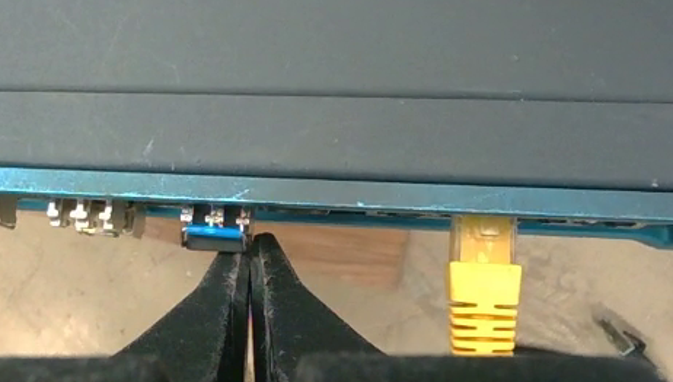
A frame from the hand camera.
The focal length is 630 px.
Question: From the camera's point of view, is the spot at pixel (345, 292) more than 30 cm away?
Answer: yes

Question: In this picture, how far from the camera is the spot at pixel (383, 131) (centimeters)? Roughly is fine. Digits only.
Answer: 11

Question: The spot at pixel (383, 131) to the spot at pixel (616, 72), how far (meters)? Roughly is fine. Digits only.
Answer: 0.04

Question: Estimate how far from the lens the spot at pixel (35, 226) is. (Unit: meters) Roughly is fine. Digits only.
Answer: 0.44

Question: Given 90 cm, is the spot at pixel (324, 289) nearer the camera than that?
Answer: yes

